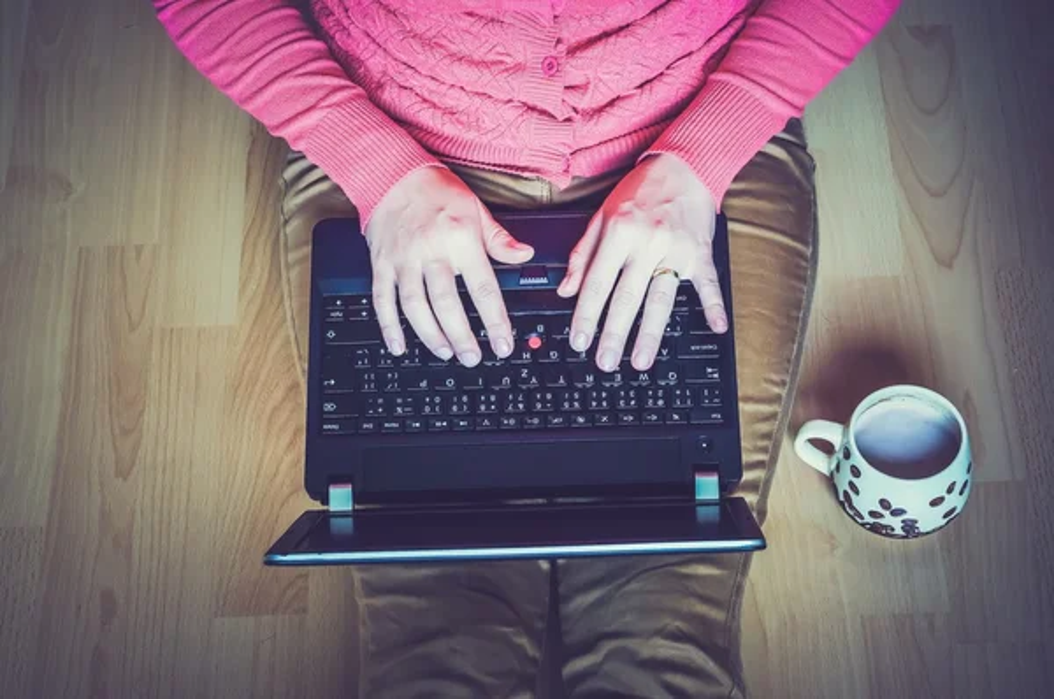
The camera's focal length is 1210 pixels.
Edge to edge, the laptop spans 28 cm.
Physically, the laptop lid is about 29 cm in length.
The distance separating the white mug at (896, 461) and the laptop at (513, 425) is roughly 28 cm.
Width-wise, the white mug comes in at 12 cm.
